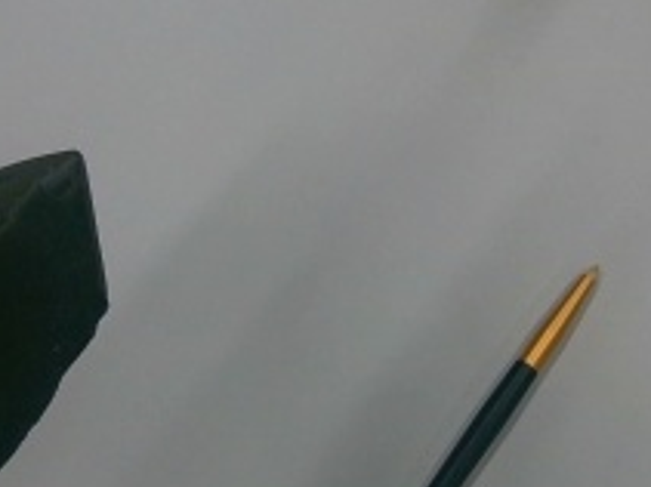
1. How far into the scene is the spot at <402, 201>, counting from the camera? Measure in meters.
Somewhere near 0.233 m.
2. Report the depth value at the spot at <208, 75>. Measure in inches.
Somewhere near 10.3 in.
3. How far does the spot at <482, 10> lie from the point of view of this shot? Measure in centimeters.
The spot at <482, 10> sits about 25.6 cm away.
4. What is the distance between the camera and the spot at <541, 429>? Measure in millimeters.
200 mm, roughly.
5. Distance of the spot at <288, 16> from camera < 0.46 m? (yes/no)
yes
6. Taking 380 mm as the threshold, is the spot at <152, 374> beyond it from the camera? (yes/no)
no
